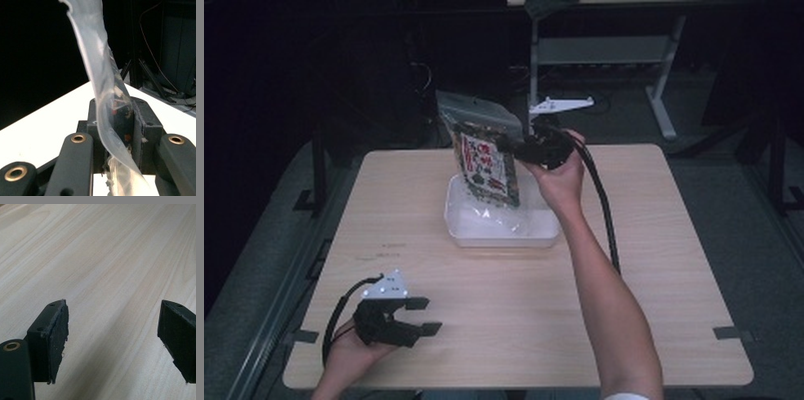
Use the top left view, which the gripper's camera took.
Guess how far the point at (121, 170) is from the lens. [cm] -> 8.1
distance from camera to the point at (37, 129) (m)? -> 0.442
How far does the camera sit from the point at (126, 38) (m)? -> 1.290
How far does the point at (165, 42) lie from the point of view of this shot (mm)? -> 1233
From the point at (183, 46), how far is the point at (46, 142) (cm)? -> 111.3
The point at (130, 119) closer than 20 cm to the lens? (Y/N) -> Y.
